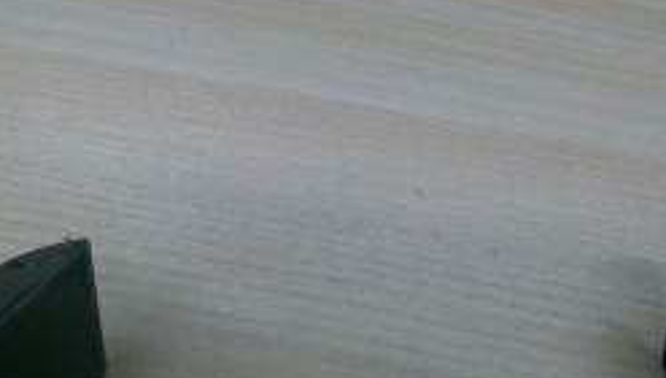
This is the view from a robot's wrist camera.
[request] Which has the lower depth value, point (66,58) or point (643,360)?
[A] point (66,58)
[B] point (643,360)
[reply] B
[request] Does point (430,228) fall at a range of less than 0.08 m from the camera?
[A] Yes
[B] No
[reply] B
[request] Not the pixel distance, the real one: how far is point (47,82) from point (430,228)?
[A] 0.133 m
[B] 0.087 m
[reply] B
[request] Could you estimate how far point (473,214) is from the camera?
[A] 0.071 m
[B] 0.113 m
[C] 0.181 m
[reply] B
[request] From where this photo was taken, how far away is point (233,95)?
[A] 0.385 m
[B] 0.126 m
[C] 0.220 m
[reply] B
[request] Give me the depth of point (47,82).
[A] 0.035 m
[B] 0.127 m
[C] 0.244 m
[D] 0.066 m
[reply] B
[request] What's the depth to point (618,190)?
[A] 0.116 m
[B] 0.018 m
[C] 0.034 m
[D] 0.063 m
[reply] A
